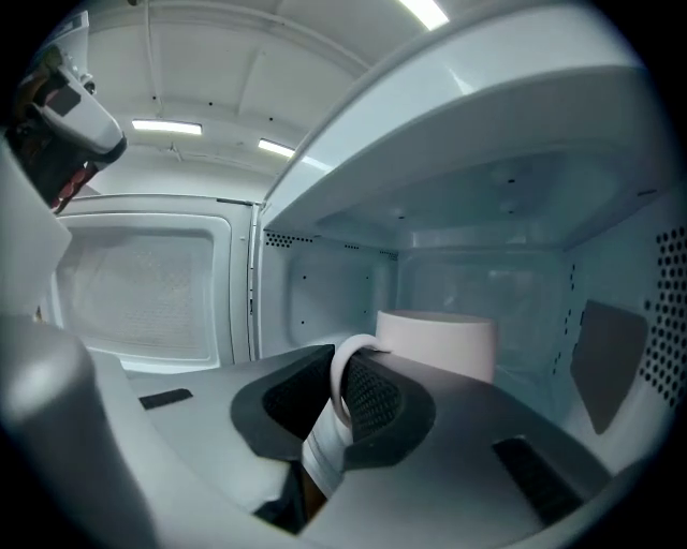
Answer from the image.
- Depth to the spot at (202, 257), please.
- 145 mm from the camera.
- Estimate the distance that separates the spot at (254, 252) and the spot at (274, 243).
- Approximately 24 mm.
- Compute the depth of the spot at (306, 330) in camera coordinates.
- 213 mm, roughly.
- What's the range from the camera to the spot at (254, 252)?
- I'd say 170 mm.
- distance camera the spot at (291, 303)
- I'd say 195 mm.
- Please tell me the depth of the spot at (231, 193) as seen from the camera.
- 3020 mm from the camera.
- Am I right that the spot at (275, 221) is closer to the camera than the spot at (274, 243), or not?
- yes
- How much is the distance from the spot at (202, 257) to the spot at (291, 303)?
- About 116 mm apart.
